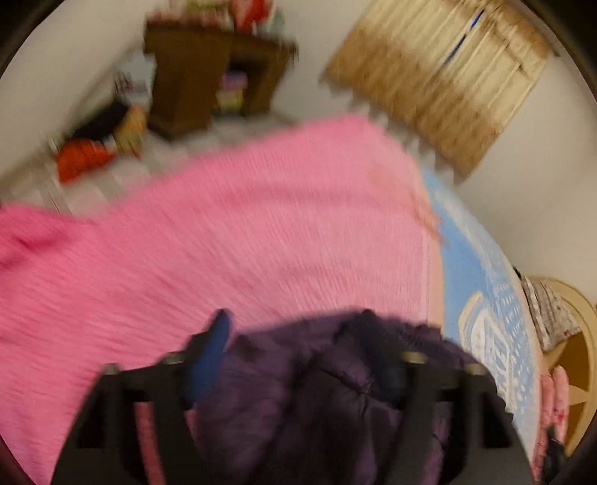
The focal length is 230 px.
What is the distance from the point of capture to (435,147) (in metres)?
1.34

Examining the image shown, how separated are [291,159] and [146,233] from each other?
9.04 inches

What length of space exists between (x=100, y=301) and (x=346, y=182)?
1.157 ft

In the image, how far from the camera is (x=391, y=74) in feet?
3.80

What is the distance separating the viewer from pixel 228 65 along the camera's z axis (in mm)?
1031

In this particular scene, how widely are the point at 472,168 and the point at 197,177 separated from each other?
75.93 inches

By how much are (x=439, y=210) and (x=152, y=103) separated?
4.972 ft

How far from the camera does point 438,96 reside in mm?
1097

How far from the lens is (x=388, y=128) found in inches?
58.06

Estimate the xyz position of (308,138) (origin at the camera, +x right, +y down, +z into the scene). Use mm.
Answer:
(28, -217, 394)

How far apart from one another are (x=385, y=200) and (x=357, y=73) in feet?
5.06

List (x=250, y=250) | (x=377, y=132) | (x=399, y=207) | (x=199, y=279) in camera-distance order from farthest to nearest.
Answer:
(x=377, y=132) → (x=399, y=207) → (x=250, y=250) → (x=199, y=279)

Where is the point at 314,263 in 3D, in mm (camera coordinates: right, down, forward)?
(19, 10, 215)

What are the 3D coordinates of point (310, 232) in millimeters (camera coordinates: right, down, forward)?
(17, -21, 236)

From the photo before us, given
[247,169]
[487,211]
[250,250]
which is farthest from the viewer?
[487,211]

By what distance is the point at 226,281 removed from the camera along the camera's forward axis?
0.538 feet

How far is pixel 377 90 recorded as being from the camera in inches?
50.49

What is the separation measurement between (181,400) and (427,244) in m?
0.43

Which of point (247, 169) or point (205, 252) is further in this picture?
point (247, 169)

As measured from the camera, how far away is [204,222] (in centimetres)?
18.2

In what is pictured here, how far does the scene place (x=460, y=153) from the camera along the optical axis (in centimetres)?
126.5

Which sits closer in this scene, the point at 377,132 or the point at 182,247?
the point at 182,247

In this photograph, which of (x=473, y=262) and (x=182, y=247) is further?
(x=473, y=262)
